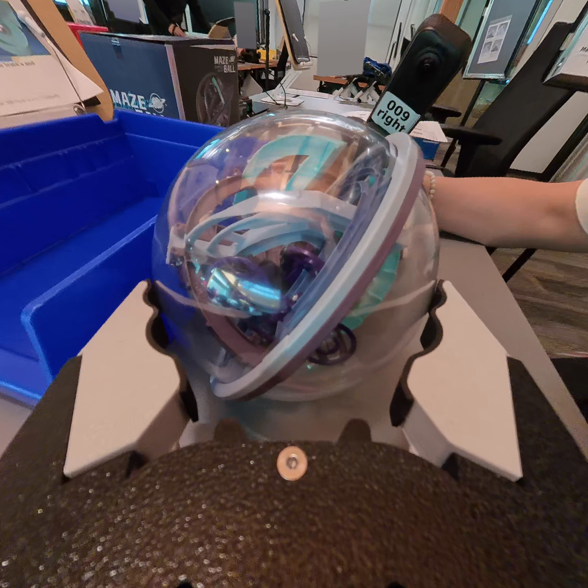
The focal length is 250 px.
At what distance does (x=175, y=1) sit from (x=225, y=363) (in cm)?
390.8

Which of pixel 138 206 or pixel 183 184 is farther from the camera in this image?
pixel 138 206

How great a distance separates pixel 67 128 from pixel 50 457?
0.34 meters

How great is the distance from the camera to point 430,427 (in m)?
0.06

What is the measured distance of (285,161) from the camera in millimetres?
105

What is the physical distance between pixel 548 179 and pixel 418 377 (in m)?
0.89

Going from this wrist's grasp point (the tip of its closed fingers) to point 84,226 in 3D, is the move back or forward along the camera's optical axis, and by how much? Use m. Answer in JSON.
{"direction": "forward", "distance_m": 0.137}

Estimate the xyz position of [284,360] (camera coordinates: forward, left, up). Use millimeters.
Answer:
(83, 3, -22)

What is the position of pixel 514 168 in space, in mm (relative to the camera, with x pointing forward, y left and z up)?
(3227, -2890, 1637)

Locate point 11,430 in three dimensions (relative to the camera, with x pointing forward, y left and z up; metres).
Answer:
(0.147, 0.168, -0.081)

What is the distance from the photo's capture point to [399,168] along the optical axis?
0.296ft

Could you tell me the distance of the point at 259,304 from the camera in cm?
9.2

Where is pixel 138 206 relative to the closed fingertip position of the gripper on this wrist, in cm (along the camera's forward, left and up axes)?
(18.8, 21.5, 10.6)

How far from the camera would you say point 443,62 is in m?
0.19

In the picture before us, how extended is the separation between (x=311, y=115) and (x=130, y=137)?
12.70 inches

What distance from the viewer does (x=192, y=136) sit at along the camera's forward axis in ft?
0.99

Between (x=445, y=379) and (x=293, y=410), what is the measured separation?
0.397 ft

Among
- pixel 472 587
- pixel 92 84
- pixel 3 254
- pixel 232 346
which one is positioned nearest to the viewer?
pixel 472 587

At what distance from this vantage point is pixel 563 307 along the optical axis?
1426mm

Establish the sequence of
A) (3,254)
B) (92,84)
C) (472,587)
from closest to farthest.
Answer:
1. (472,587)
2. (3,254)
3. (92,84)

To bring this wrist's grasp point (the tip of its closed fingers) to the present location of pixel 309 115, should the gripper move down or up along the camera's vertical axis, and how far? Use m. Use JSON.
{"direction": "up", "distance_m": 0.068}

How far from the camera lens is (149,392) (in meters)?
0.07

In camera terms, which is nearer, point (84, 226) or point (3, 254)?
point (3, 254)

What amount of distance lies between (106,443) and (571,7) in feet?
17.91

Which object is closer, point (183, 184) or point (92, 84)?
point (183, 184)

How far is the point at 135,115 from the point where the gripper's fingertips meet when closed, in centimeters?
31.9

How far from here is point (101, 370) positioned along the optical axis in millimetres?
74
